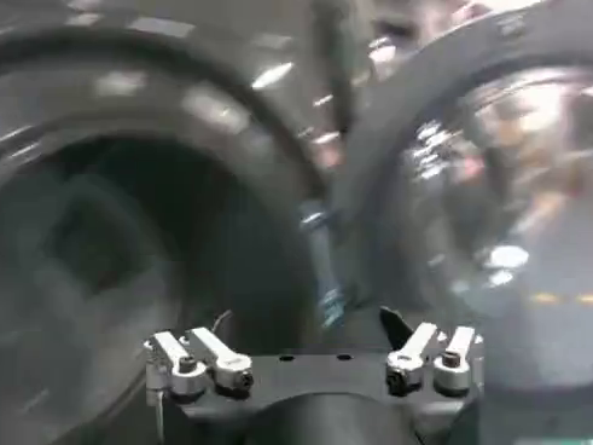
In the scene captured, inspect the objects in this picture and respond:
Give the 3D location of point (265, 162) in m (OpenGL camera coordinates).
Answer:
(-0.039, 0.075, -0.505)

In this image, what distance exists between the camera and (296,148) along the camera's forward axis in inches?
20.91

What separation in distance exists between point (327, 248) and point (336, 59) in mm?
293

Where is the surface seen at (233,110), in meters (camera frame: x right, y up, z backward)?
(-0.074, 0.132, -0.473)

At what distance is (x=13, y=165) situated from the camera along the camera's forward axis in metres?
0.31

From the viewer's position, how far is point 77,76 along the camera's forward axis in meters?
0.37

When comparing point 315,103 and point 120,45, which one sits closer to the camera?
point 120,45

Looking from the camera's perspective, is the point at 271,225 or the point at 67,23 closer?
the point at 67,23

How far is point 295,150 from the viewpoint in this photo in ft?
1.74

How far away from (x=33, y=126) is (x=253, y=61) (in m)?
0.27

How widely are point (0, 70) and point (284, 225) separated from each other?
0.33m

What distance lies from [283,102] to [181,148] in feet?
0.57

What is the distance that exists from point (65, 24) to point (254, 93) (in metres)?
0.21

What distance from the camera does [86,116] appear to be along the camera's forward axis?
36.0cm

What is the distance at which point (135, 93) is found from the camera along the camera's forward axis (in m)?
0.40

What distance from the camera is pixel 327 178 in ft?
1.80

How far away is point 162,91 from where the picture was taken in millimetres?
420

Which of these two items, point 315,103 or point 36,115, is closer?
point 36,115

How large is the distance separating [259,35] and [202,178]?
0.692 ft

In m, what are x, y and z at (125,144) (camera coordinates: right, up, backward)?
(-0.168, 0.076, -0.389)

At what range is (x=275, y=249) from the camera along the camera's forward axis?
20.74 inches

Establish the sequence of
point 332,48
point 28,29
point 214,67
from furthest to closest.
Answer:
point 332,48 → point 214,67 → point 28,29

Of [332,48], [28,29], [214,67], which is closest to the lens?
[28,29]
